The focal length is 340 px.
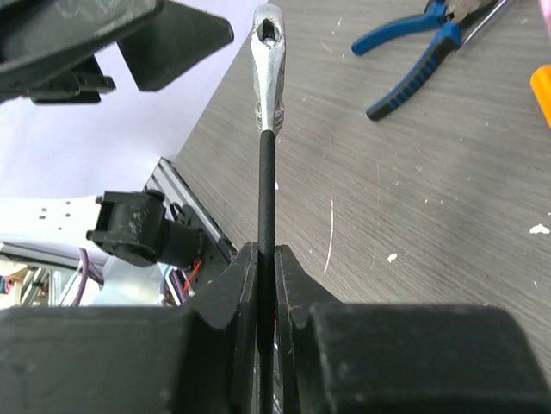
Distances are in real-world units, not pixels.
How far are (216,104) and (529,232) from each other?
547mm

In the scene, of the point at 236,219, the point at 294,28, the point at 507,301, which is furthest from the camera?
the point at 294,28

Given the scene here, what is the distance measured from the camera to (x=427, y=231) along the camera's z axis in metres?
0.283

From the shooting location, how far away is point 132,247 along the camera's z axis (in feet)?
1.334

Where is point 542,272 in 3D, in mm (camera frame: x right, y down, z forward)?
(179, 41, 220)

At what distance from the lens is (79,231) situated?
40.2cm

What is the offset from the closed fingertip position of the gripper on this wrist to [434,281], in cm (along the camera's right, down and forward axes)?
(13.2, 3.8, 11.7)

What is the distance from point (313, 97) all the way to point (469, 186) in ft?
0.794

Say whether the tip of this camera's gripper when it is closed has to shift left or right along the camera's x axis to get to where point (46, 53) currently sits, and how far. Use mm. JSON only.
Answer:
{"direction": "left", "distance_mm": 85}

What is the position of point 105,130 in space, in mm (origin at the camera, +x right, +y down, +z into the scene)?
(-323, -156, 656)

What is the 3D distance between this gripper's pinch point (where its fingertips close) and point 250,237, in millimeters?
296

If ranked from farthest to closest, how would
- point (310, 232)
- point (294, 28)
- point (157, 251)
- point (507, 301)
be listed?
point (294, 28) > point (157, 251) > point (310, 232) > point (507, 301)

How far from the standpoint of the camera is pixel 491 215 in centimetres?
25.3

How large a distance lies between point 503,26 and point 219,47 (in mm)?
258

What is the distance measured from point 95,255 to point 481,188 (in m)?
0.761

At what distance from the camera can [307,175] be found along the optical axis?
40.6 cm

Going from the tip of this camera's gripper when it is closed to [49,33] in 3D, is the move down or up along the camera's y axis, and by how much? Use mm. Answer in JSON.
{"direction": "up", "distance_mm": 89}

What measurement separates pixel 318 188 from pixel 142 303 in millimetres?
390

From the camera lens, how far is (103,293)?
71.8cm

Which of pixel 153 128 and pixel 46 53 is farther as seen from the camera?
pixel 153 128

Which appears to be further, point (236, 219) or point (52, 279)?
point (52, 279)

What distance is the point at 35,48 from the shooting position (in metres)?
0.137

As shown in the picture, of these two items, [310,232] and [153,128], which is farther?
[153,128]

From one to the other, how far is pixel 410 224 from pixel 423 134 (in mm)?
88

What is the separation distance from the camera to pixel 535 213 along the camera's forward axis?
0.234 metres

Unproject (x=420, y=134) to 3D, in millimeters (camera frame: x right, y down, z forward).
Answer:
(142, -72, 318)

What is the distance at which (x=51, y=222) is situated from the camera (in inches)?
15.92
